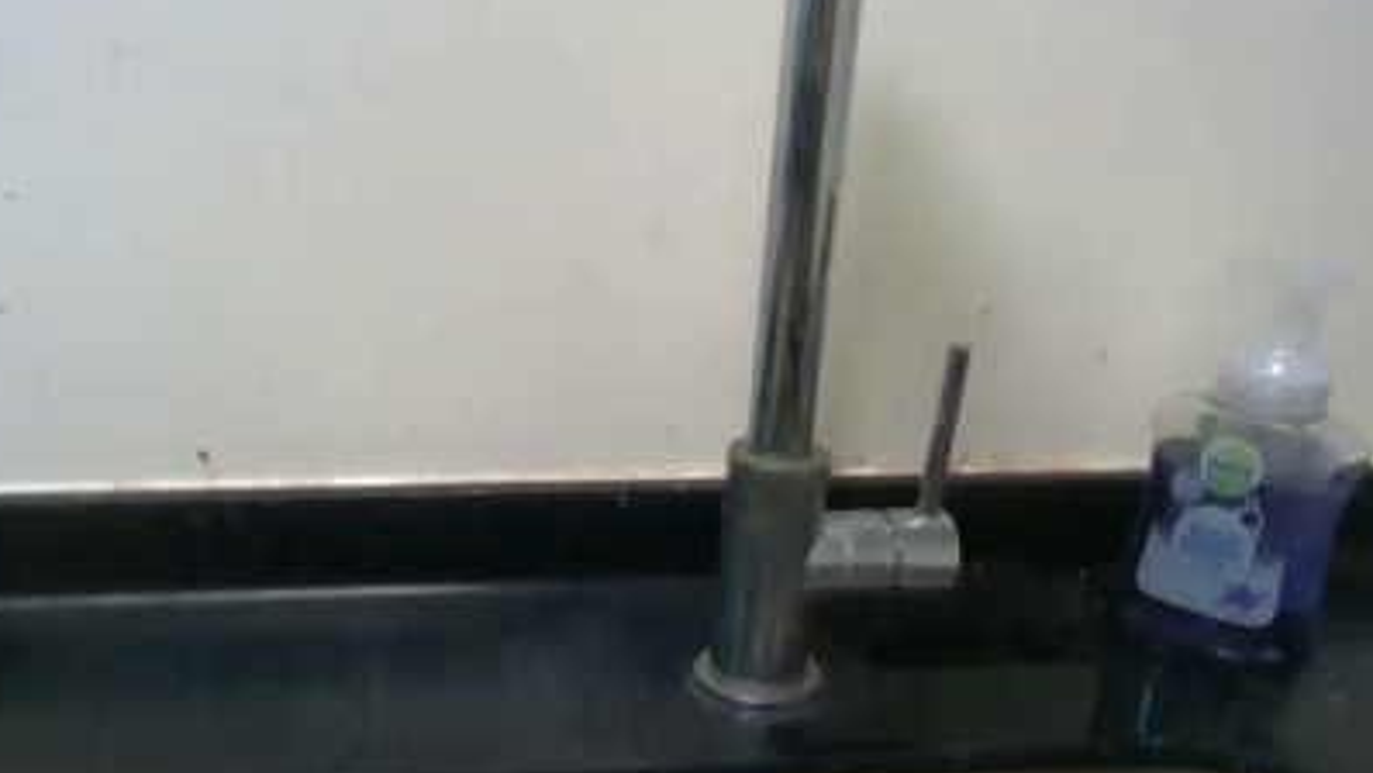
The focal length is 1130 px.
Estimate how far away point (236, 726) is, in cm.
40.3
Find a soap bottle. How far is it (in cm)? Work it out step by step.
Position in the image: (1257, 460)
Opposite edges: (1224, 653), (1292, 269)
Span in pixels = √((1292 - 1224)² + (653 - 269)²) = 390 px
Physical span ≈ 15.9 cm
Distance = focal length · physical span / span in pixels = 1130 · 15.9 / 390 = 46.1 cm
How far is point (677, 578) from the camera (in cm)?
51.2
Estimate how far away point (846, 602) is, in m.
0.48
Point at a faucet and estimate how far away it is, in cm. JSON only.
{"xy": [791, 546], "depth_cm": 40.7}
